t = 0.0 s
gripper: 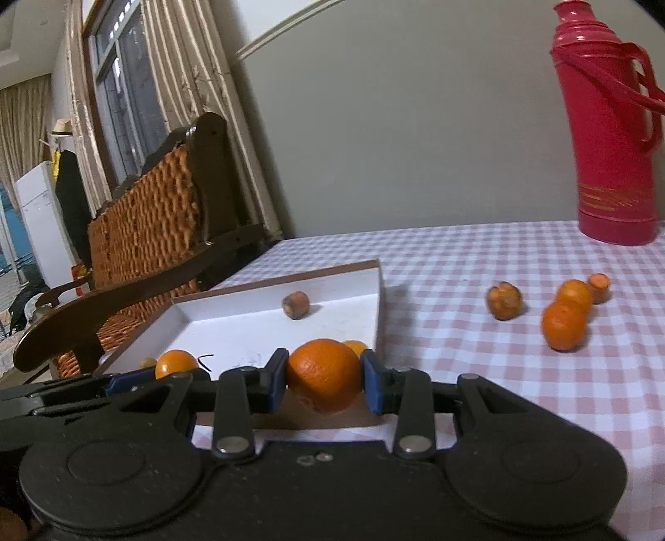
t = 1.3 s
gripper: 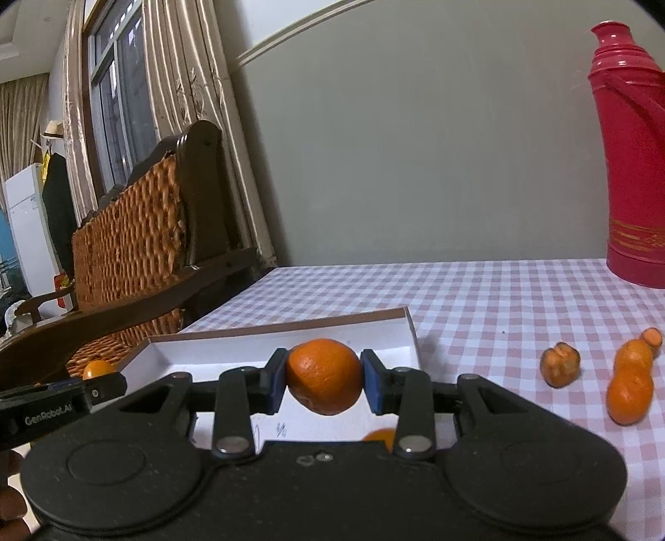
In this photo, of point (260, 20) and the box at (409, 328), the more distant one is point (260, 20).
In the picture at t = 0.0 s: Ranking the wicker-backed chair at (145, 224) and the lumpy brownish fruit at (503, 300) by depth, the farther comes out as the wicker-backed chair.
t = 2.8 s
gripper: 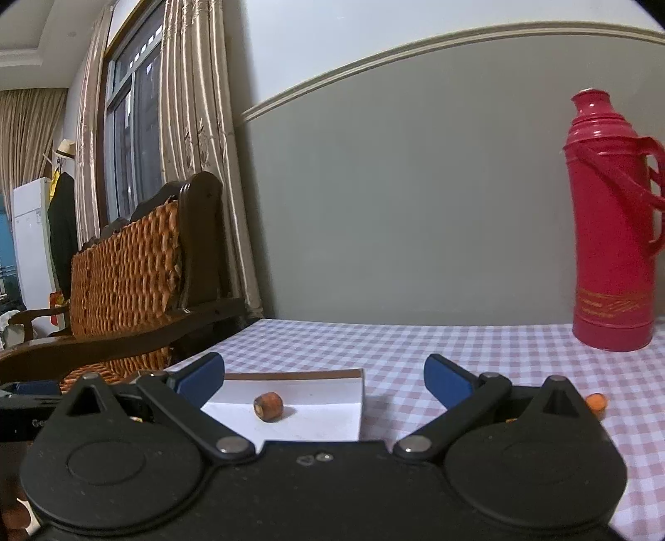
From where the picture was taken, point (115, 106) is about 1.511 m away.
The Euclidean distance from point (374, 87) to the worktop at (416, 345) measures 0.504 m.
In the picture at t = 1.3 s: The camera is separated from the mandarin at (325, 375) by 0.119 m.
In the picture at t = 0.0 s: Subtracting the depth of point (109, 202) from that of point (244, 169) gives -0.557 m.
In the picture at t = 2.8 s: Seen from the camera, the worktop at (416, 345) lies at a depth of 0.472 m.
